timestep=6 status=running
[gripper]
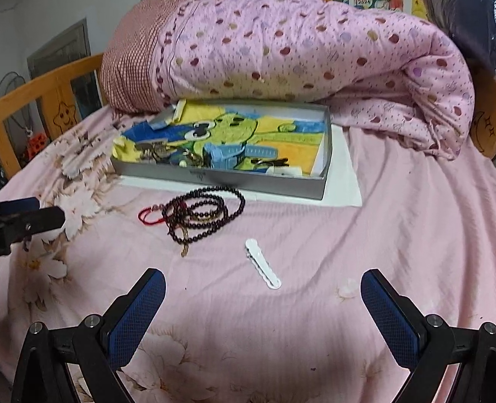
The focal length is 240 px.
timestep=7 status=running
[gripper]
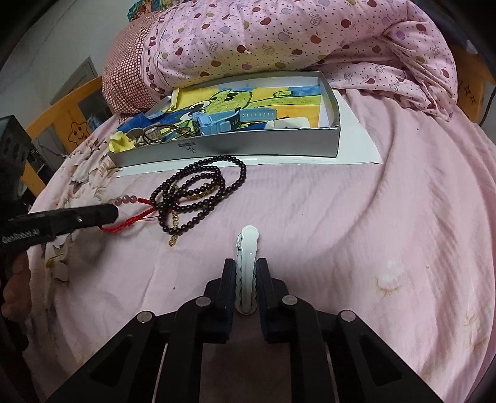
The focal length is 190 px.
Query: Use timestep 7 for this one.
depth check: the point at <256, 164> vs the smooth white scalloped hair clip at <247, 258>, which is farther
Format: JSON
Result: {"result": "point at <256, 164>"}
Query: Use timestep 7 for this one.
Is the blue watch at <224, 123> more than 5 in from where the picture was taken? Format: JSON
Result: {"result": true}
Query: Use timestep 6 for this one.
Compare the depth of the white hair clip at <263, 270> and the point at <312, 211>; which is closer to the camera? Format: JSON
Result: {"result": "white hair clip at <263, 270>"}
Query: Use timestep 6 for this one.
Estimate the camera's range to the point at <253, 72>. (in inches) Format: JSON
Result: {"result_in": 15.4}
